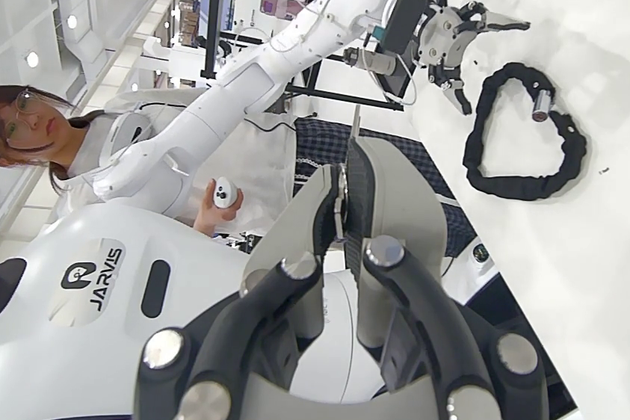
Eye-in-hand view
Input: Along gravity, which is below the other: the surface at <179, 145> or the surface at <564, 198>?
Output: The surface at <564, 198> is lower.
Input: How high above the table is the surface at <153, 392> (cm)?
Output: It's 42.2 centimeters up.
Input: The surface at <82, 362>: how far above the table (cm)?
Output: It's 51.6 centimeters up.
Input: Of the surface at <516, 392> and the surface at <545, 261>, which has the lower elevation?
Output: The surface at <545, 261> is lower.
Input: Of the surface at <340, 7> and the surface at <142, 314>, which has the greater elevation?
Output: It's the surface at <142, 314>.
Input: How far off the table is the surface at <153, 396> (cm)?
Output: Its height is 42.2 centimeters.
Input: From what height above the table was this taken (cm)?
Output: It's 41.6 centimeters up.
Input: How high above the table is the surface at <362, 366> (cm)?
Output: It's 20.1 centimeters up.
